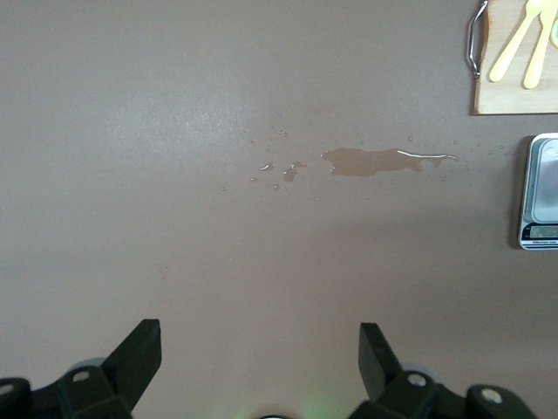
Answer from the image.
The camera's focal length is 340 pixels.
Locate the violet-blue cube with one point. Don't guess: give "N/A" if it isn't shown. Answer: N/A
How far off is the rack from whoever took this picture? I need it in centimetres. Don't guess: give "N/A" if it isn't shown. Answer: N/A
